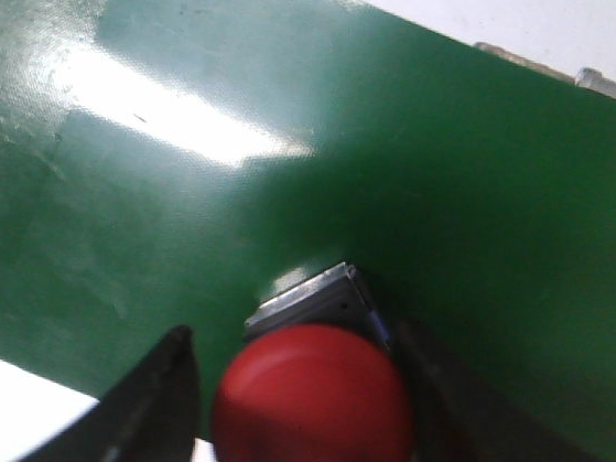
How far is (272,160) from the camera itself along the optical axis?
166mm

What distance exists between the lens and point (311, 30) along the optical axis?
0.532ft

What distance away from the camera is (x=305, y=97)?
164mm

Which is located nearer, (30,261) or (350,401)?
(350,401)

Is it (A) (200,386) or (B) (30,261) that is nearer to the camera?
(A) (200,386)

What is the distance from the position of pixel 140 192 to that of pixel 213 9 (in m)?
0.060

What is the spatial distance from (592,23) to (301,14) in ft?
0.321

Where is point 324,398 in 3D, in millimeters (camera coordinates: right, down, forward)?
(3, 27, 88)

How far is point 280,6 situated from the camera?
0.530 feet

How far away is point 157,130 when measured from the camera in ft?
0.540

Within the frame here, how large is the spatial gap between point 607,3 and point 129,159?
0.164 metres

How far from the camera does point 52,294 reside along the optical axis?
0.169 meters

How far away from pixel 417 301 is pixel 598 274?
0.183ft

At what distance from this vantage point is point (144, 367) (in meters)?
0.092

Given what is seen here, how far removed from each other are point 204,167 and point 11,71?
0.065 meters

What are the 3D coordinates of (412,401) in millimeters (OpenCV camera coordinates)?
(16, 25, 82)

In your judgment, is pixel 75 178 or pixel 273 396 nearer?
pixel 273 396

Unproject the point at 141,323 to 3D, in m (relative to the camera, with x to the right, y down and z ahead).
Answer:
(-0.052, 0.029, 0.170)

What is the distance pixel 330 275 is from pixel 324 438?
65 mm

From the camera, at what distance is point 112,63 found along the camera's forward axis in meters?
0.163

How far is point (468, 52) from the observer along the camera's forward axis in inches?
6.44
